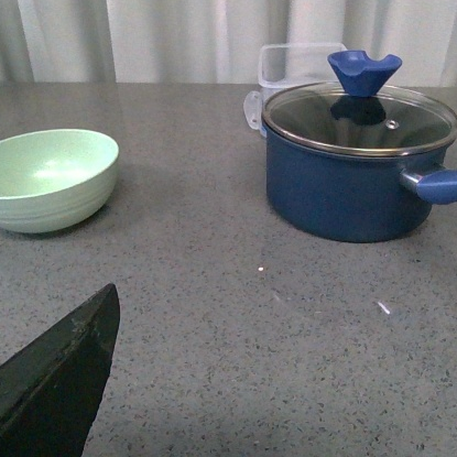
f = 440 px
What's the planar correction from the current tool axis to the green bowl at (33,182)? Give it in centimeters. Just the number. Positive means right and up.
[-23.2, -13.5]
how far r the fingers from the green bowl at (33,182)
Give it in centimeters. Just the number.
40.9
